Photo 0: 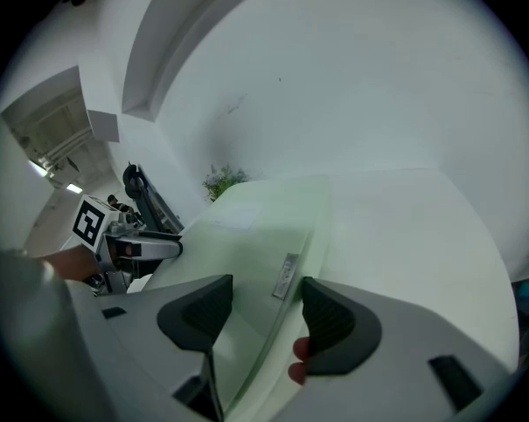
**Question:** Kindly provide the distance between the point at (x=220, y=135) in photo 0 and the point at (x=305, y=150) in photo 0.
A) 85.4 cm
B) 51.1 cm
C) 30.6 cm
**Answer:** C

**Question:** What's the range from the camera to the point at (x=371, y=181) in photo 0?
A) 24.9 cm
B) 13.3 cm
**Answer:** A

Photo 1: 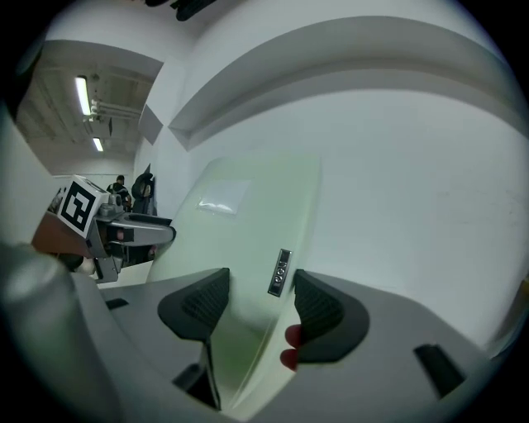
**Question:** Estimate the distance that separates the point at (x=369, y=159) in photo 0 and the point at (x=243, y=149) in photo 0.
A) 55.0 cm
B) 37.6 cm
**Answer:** B

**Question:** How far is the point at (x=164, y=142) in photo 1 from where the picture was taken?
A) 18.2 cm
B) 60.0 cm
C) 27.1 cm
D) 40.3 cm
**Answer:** B

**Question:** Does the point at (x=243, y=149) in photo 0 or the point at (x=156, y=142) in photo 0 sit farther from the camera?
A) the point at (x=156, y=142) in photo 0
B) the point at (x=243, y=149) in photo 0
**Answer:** A

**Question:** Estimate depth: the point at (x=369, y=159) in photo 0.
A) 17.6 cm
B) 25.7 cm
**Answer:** B

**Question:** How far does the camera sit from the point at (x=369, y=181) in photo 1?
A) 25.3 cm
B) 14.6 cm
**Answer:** A

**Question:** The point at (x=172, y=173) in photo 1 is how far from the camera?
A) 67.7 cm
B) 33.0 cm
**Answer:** A

